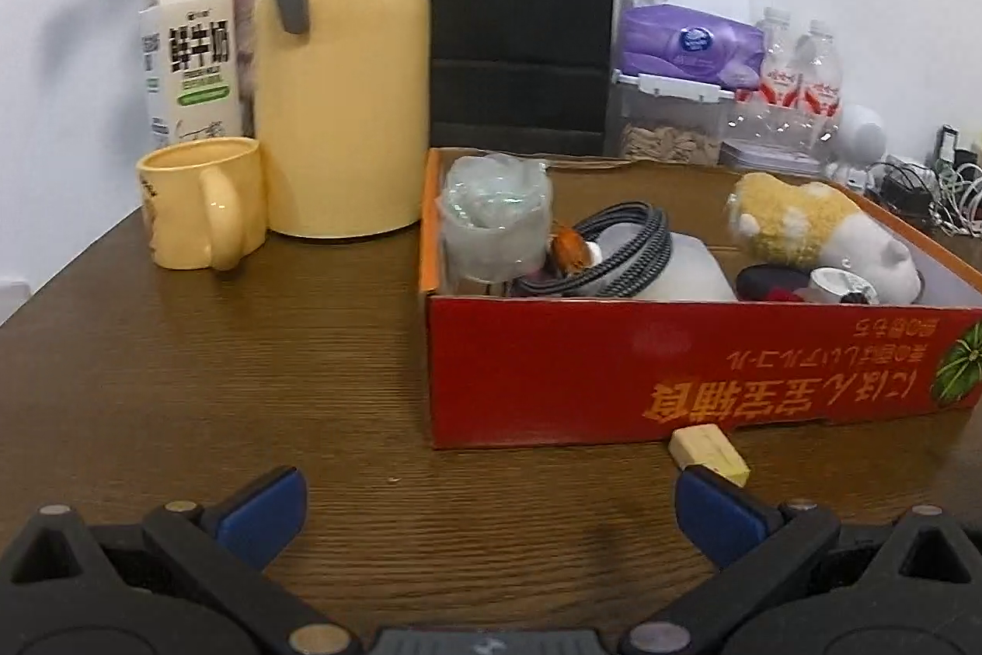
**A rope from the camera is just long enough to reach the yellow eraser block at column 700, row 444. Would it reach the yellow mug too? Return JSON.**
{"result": "no"}

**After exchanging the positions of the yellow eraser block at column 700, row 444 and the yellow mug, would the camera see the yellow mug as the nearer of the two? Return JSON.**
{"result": "yes"}

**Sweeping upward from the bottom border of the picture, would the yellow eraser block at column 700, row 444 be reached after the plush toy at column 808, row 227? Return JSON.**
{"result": "no"}

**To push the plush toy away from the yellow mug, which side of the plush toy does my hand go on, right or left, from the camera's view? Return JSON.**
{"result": "left"}

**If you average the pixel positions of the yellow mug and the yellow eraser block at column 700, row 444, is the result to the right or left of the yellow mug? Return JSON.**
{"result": "right"}

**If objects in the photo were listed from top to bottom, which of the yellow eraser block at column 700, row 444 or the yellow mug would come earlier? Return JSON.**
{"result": "the yellow mug"}

